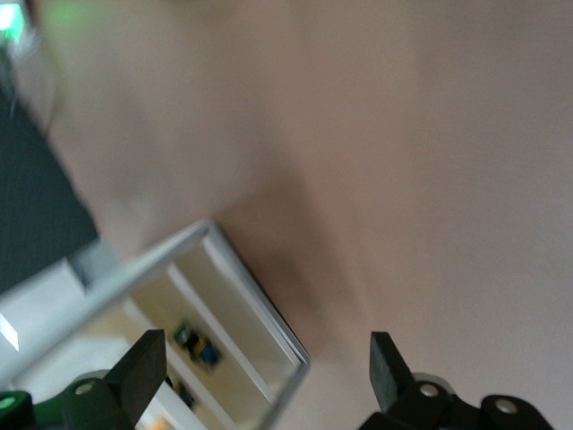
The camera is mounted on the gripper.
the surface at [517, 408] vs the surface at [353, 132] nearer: the surface at [517, 408]
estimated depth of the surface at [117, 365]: 120 mm
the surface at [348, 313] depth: 430 mm
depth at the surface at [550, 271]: 264 mm
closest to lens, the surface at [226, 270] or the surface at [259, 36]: the surface at [259, 36]
